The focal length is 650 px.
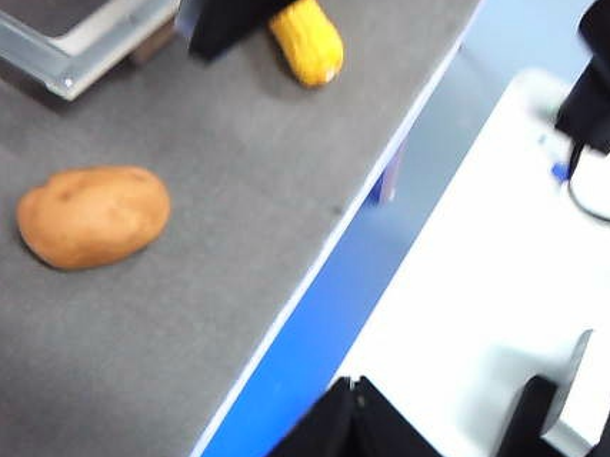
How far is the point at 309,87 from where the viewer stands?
56.9 cm

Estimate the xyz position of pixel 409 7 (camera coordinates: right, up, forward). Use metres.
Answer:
(0.102, 0.214, 0.639)

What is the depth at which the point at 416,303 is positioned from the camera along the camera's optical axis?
47.6 cm

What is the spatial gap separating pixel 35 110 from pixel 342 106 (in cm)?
24.1

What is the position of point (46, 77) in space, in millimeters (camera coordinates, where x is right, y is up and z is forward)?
(-180, 105, 477)

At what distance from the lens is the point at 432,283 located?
48.6cm

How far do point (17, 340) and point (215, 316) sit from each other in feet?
0.41

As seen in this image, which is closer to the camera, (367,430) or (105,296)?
(367,430)

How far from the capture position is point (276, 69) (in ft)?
1.88

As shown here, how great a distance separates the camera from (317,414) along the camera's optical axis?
0.357 feet

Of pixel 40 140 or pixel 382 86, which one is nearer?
pixel 40 140

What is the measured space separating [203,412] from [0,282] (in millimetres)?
161

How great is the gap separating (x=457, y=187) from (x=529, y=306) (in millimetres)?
115

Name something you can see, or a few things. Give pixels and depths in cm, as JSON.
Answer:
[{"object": "white side desk", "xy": [513, 280], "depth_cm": 49.6}, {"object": "potato", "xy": [93, 216], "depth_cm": 43.2}]

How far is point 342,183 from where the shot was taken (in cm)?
52.4

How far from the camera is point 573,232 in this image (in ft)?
1.73

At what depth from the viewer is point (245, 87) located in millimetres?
558

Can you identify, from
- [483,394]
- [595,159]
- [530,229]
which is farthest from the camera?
[595,159]
